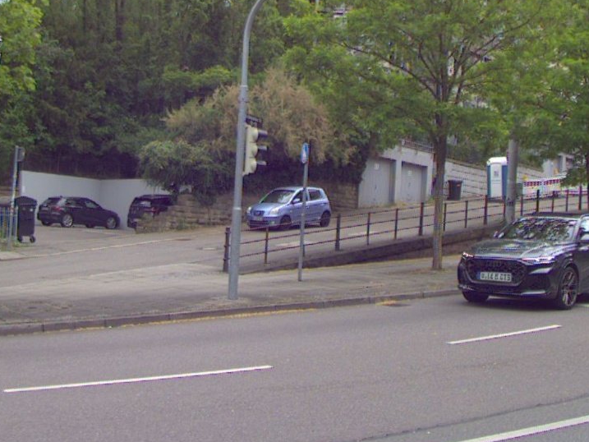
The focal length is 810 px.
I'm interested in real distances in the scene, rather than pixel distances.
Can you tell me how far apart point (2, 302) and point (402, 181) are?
99.3 feet

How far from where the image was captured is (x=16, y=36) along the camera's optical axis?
13690mm

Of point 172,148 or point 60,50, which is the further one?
point 60,50

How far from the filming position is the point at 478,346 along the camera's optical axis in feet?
34.3

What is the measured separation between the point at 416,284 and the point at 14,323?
8.47 meters

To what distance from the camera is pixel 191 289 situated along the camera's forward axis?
50.3 feet

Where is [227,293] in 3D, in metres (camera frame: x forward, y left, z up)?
(14.99, 1.27, -1.30)

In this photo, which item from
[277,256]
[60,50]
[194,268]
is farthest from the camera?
[60,50]

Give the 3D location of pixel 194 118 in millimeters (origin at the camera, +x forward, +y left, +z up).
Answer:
(32104, 4054, 3935)

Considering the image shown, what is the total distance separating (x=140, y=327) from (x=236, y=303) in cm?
265

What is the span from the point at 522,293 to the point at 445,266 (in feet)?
12.8

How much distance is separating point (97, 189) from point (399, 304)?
2927cm

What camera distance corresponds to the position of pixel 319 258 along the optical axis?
829 inches

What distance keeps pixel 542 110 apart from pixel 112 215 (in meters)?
21.0

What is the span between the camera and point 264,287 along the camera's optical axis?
15.8m

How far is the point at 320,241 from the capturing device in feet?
76.1

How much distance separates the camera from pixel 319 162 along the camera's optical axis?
3571 cm

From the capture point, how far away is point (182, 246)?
22857mm

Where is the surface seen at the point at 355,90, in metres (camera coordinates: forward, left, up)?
(21.50, -1.55, 3.29)

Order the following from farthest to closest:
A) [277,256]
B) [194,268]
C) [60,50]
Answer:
[60,50] > [277,256] > [194,268]

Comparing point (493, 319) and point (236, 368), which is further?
point (493, 319)

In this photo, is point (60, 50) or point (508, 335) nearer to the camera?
point (508, 335)

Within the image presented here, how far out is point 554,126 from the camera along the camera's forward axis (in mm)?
27122
